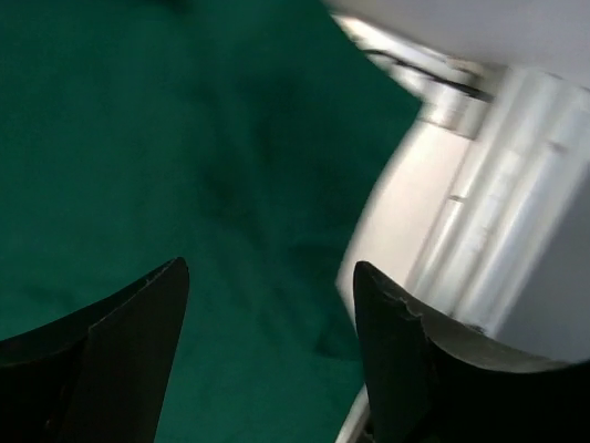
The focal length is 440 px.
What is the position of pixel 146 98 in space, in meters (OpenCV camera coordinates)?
(-0.089, -0.074, 0.258)

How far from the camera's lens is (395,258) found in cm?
32.3

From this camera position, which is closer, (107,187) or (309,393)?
(107,187)

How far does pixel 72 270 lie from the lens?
280mm

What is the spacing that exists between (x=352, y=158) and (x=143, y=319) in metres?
0.213

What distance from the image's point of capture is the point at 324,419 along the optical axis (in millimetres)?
352

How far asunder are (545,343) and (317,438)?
212 mm

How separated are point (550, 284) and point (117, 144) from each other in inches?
13.59

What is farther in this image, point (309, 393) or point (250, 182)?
point (309, 393)

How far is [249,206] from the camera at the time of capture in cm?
28.8

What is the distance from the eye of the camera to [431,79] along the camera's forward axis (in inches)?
11.95

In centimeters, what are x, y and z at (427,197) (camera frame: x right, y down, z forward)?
(9.6, -1.7, 31.5)

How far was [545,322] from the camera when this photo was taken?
0.367 meters

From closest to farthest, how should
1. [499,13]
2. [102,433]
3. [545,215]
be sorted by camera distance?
[102,433] → [499,13] → [545,215]

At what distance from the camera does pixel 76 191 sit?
0.266 m

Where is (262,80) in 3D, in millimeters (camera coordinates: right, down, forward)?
(-20, -87, 266)

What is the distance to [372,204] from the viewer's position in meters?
0.307

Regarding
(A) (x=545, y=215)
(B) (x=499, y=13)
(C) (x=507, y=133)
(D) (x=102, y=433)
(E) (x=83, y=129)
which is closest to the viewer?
(D) (x=102, y=433)

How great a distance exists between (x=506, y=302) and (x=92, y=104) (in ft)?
1.104

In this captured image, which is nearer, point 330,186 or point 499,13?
point 499,13

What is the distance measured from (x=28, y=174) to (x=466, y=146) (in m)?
0.289

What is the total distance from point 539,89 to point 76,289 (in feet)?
1.119

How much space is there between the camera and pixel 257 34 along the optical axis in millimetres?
253
